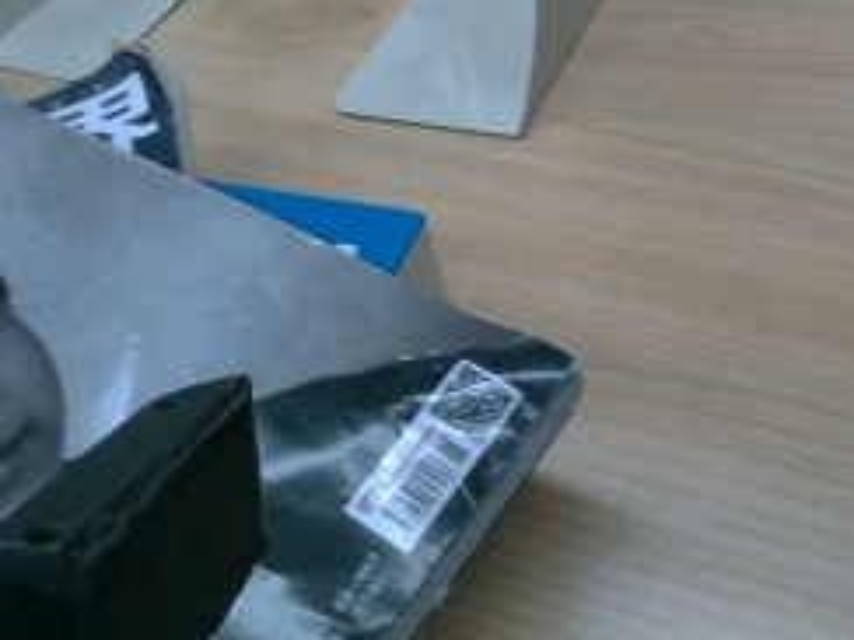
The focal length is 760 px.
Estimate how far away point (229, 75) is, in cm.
32.9
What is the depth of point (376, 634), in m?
0.13
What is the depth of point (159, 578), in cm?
7.0
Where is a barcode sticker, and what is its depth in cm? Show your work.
Location: (421, 470)
Edge pixels: (375, 533), (492, 376)
Apparent size = √((492 - 375)² + (533 - 376)²) = 196 px
Real size ≈ 3.7 cm
Distance from the camera = focal length · real size / apparent size = 760 · 3.7 / 196 = 14.3 cm
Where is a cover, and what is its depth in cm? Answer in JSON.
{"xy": [26, 281], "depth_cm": 18.7}
